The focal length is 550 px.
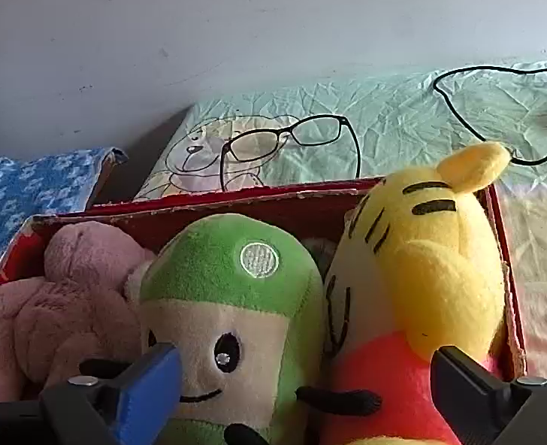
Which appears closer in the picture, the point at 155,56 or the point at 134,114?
the point at 155,56

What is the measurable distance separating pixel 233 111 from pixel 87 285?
43.6 centimetres

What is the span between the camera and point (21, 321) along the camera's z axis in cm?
28.2

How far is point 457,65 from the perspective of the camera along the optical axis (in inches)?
26.17

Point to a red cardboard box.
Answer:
[509, 270]

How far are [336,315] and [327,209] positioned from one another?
0.295ft

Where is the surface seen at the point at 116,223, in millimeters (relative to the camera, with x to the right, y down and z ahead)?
(-98, 1, 339)

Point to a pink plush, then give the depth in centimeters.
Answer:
(61, 307), 28.9 centimeters

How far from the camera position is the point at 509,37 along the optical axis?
2.053 feet

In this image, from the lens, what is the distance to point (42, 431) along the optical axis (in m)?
0.08

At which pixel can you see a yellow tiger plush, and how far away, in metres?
[421,300], 0.180 metres

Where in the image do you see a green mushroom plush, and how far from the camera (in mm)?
[234,330], 199 mm

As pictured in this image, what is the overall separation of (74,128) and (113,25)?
19.5 cm

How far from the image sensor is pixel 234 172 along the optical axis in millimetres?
585

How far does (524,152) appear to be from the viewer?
49.8cm

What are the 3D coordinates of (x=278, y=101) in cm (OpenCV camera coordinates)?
(0.5, -15.1, 69.2)

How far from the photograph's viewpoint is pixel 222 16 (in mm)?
680

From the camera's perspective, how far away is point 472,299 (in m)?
0.17

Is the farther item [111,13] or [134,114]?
[134,114]

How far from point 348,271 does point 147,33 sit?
58.7 centimetres

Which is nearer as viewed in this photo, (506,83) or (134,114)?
(506,83)
